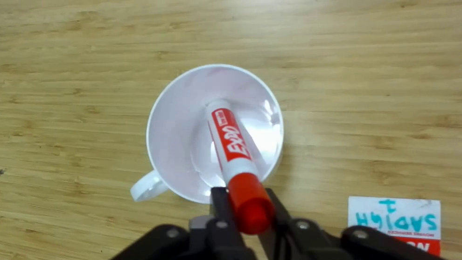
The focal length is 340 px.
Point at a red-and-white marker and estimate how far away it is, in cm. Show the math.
Location: (231, 142)
Edge pixels: (223, 175), (256, 165)
Size in the image = √((256 - 223)² + (175 - 165)²) = 34 px
Real size ≈ 1.7 cm
Depth = focal length × real size / size in the image = 340 × 1.7 / 34 = 17.0 cm
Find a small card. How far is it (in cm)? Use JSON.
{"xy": [395, 217], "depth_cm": 22.4}
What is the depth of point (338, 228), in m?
0.235
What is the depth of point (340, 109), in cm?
23.9
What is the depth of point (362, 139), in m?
0.234
